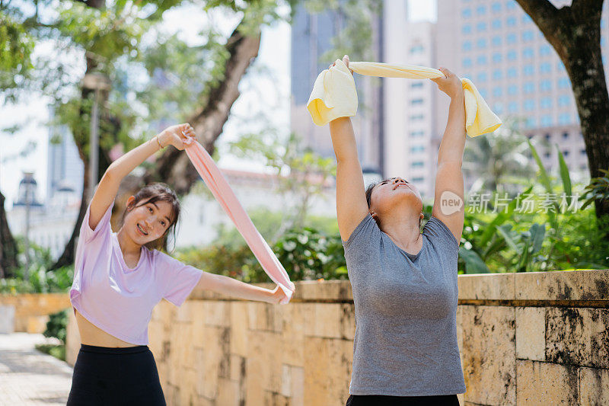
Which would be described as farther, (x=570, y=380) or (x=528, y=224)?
(x=528, y=224)

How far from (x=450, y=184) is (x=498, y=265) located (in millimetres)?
2891

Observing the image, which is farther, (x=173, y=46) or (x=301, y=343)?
(x=173, y=46)

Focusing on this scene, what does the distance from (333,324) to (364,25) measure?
15474 mm

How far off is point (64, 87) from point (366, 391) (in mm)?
14859

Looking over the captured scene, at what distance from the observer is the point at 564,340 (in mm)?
2846

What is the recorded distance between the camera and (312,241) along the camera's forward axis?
602 cm

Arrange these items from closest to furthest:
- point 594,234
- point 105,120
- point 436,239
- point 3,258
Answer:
point 436,239, point 594,234, point 105,120, point 3,258

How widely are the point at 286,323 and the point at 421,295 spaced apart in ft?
10.3

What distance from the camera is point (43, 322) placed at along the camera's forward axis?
18.9 meters

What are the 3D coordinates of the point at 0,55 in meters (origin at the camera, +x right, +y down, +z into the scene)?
(-3.20, -1.56, 6.70)

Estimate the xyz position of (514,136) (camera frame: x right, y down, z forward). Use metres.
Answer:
(18.18, -5.74, 55.09)

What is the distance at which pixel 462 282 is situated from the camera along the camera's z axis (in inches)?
137

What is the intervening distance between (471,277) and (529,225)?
1630 millimetres

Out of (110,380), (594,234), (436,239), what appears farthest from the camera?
(594,234)

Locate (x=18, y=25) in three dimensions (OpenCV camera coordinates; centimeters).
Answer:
(-310, -193, 690)

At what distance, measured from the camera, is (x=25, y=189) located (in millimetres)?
20984

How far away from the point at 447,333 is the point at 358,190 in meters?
0.60

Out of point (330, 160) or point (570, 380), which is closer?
point (570, 380)

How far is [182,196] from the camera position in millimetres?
15523

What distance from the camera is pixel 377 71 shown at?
292cm

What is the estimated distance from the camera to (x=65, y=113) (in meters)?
15.5

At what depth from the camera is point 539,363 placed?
2949mm
